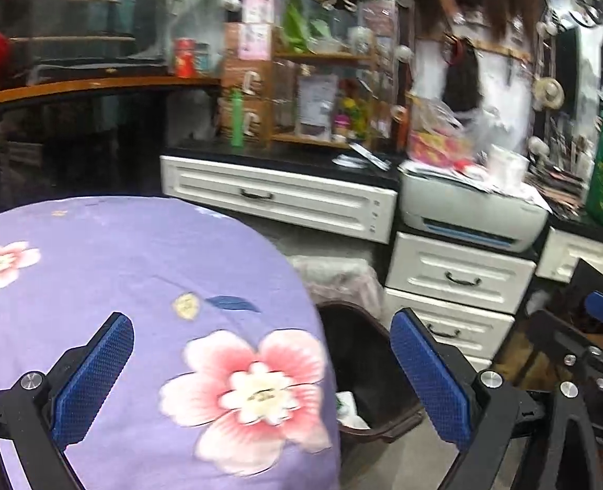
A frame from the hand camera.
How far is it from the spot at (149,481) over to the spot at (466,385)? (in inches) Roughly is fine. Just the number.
8
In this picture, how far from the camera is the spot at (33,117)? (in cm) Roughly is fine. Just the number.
160
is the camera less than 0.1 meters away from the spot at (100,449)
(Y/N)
N
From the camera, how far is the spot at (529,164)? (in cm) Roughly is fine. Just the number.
93
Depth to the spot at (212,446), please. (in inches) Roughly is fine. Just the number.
8
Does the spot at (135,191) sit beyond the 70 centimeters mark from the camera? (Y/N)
Y
